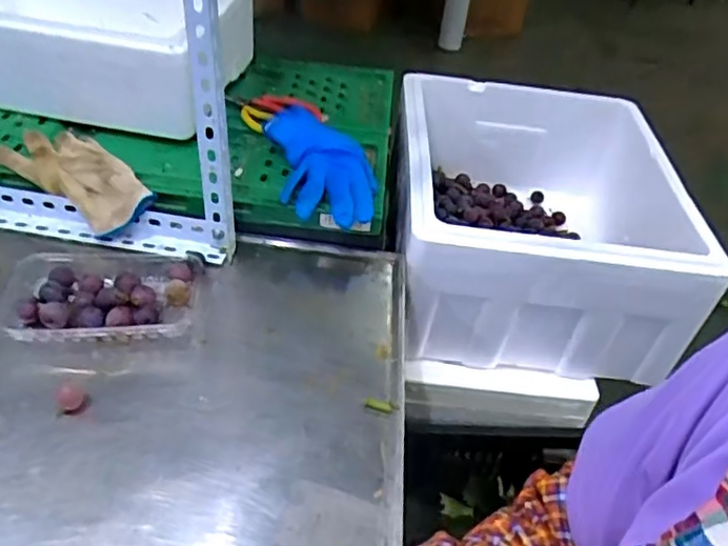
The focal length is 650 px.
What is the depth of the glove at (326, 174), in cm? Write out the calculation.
Endpoints: (302, 106), (302, 220)
Real size ≈ 13.8 cm
Size in the image = 220 − 106 = 114 px
Distance from the camera = focal length × real size / size in the image = 650 × 13.8 / 114 = 78.7 cm
